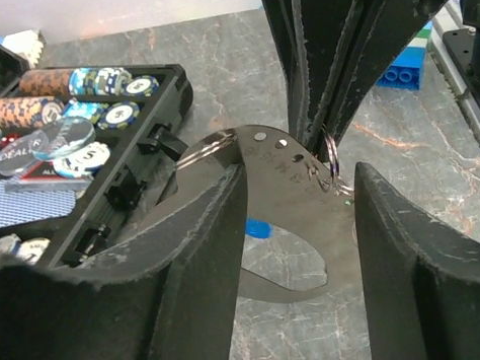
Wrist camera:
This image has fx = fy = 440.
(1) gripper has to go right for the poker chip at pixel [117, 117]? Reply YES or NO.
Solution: NO
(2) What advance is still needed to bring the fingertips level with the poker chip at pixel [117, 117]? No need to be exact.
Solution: about 20 cm
